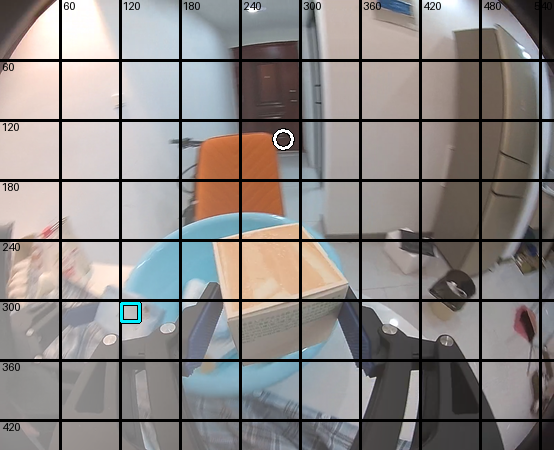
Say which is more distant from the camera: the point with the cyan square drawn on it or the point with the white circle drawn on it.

the point with the white circle drawn on it

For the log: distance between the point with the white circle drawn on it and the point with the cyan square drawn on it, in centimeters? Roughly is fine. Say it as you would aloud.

four hundred four centimetres

